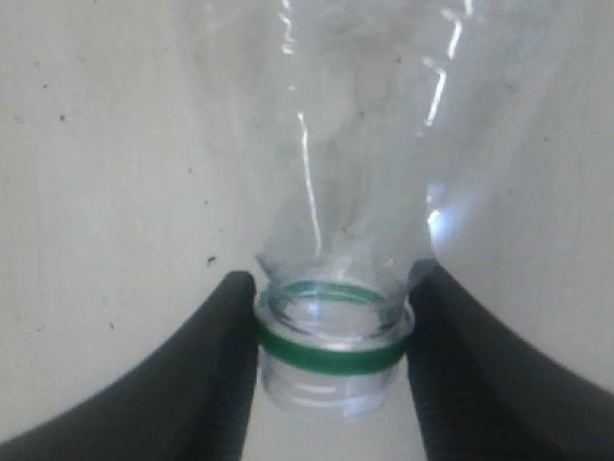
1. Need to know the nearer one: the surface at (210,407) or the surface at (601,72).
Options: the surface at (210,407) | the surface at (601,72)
the surface at (210,407)
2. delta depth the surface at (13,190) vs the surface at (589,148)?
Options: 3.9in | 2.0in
2.0in
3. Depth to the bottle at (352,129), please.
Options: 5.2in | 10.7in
5.2in
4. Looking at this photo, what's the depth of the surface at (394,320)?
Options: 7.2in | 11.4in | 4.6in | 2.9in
4.6in
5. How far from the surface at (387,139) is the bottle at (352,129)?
0.3in
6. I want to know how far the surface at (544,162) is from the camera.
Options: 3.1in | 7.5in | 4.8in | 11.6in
4.8in
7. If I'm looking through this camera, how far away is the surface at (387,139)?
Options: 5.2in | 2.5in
5.2in
